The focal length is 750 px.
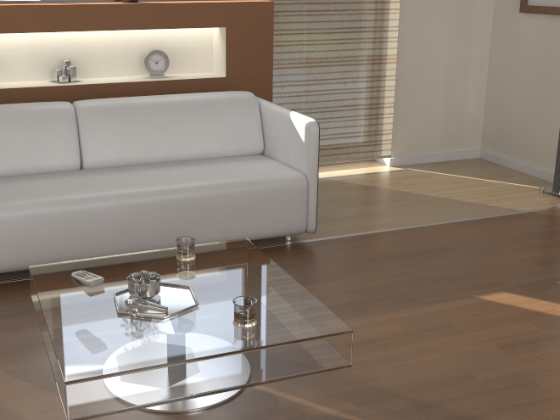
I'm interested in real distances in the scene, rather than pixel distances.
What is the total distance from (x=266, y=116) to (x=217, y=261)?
1.56 meters

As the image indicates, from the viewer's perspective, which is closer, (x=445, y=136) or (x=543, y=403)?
(x=543, y=403)

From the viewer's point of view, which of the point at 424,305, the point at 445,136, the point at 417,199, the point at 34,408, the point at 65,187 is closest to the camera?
the point at 34,408

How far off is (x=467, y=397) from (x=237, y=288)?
857mm

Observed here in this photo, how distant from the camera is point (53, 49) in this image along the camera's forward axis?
4.52 m

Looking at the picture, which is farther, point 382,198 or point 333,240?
point 382,198

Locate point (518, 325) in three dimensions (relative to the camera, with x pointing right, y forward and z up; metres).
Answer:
(0.96, 3.15, -0.47)

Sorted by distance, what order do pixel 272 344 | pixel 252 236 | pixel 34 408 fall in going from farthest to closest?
pixel 252 236 > pixel 34 408 > pixel 272 344

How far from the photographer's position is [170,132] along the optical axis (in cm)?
410

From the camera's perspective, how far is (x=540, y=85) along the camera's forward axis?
526 cm

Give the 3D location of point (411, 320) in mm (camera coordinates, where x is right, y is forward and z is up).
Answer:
(539, 3167, -452)

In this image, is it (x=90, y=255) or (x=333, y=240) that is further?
(x=333, y=240)

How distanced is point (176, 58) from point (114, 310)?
2733 mm

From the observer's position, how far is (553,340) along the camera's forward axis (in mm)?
3035

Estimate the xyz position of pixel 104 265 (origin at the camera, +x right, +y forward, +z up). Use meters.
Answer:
(-0.67, 2.86, -0.21)

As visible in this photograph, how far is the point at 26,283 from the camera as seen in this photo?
3.40 meters

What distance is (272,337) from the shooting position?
7.67 ft

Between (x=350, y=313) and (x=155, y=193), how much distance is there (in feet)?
3.53

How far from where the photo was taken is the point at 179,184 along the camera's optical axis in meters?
3.64

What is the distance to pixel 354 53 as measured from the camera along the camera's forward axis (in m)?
5.21

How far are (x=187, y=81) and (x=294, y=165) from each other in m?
1.10

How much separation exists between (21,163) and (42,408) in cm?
169

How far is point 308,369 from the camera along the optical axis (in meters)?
2.38
